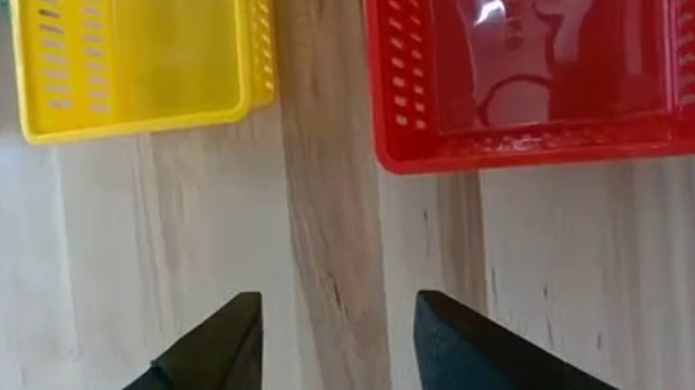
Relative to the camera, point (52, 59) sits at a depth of 260 mm.
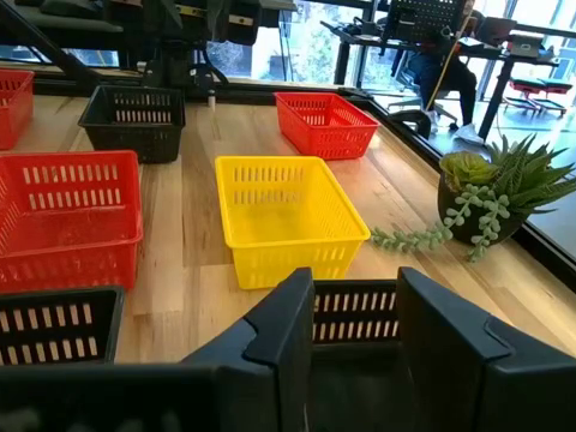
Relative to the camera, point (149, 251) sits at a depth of 363 mm.
